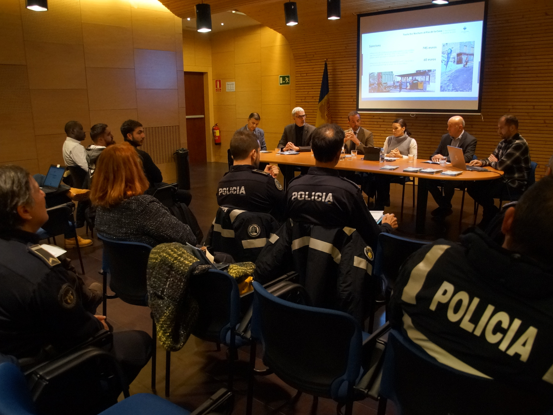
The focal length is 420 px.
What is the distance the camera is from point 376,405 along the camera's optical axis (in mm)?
2231

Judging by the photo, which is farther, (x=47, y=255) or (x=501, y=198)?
(x=501, y=198)

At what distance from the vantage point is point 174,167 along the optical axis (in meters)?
8.58

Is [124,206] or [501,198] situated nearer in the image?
[124,206]

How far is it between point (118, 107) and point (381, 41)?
192 inches

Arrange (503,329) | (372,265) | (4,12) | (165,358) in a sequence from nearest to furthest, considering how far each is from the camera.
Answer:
(503,329)
(372,265)
(165,358)
(4,12)

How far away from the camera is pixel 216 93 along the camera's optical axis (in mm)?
11187

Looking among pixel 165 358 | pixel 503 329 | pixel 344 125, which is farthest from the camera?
pixel 344 125

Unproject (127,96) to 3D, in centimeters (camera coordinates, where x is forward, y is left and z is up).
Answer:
(758, 266, 199)

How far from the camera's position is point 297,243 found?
7.64 feet

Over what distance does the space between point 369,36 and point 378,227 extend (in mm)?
6436

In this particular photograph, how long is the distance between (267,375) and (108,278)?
84.3 inches

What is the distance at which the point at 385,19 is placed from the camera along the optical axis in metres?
7.53

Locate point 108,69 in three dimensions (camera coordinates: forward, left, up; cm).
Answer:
(729, 289, 237)

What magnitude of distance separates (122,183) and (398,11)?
6625mm

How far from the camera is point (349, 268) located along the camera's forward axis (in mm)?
2170

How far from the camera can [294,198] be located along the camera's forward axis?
7.65 feet

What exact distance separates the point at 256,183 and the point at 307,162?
9.37ft

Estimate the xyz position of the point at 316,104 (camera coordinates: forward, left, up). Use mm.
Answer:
(9054, -854, 2211)

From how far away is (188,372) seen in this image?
252cm

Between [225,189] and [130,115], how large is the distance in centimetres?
553

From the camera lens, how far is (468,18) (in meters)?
6.63
